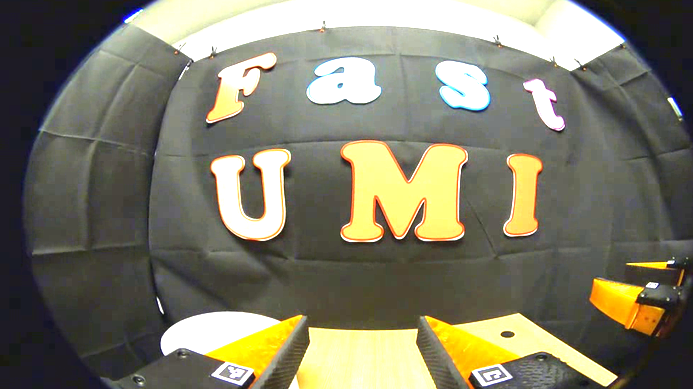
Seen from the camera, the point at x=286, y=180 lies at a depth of 25.4 inches.
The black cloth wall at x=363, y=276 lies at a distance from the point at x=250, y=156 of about 21.2 inches.
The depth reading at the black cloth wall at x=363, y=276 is 24.3 inches.
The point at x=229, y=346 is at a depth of 3.4 inches.
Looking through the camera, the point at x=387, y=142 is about 23.9 inches away.
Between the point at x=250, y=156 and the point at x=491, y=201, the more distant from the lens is the point at x=250, y=156.
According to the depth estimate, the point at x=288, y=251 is 25.2 inches from the camera.
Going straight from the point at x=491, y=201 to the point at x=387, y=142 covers 14.0 inches.
